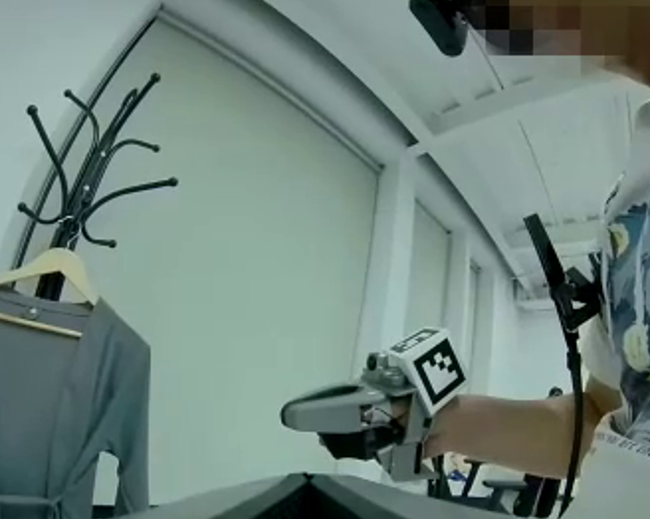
(1) Is pixel (72,319) less than 20 cm from the camera? Write 1 for yes and 0 for no.
Solution: 0
(2) Is pixel (551,171) less than 100 cm from the camera? Write 1 for yes and 0 for no.
Solution: 0
(3) Is pixel (226,224) less than 90 cm from the camera? Write 1 for yes and 0 for no.
Solution: 0
(4) Is pixel (220,143) less than 76 cm from the camera? Write 1 for yes and 0 for no.
Solution: 0
